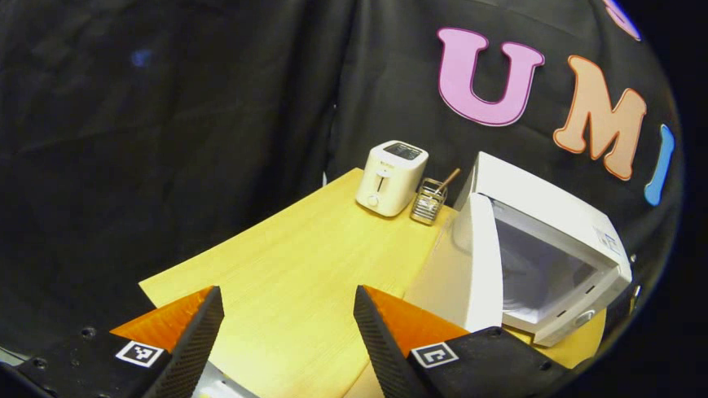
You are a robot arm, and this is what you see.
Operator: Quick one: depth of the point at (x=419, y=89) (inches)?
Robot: That's 28.5 inches.
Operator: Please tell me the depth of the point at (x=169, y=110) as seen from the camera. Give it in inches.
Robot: I'd estimate 15.2 inches.
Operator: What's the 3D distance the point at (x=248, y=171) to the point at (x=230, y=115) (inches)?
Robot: Looks like 6.9 inches.
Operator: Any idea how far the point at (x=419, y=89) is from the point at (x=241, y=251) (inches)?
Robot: It comes to 27.7 inches.
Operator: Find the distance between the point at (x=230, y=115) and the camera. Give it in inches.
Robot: Estimated at 20.1 inches.
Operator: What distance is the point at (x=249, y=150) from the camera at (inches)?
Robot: Roughly 23.5 inches.
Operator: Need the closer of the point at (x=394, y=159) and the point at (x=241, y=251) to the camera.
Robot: That would be the point at (x=241, y=251).
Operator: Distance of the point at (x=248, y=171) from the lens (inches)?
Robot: Roughly 24.3 inches from the viewpoint.
